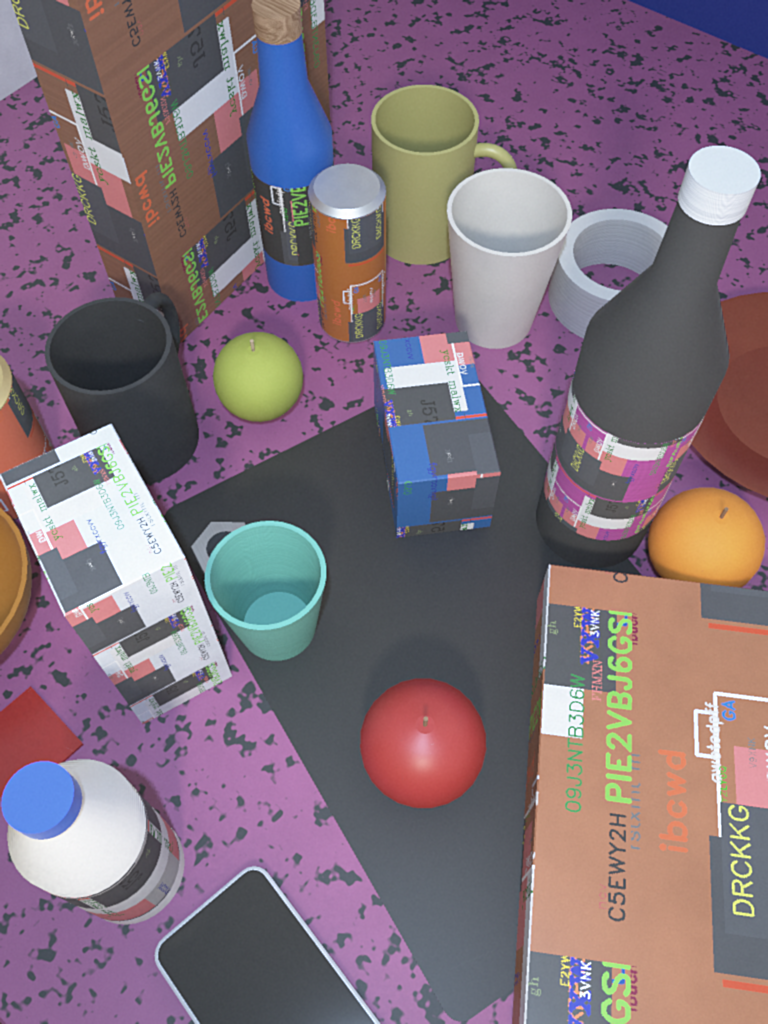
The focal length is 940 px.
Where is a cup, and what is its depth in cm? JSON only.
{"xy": [268, 587], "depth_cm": 62.2}
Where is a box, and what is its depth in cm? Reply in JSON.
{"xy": [118, 572], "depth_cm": 45.4}
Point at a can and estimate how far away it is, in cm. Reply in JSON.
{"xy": [349, 250], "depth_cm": 65.3}
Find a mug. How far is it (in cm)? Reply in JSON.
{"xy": [425, 173], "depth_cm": 70.4}
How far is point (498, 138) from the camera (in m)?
0.863
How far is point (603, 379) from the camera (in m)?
0.489
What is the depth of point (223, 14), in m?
0.596
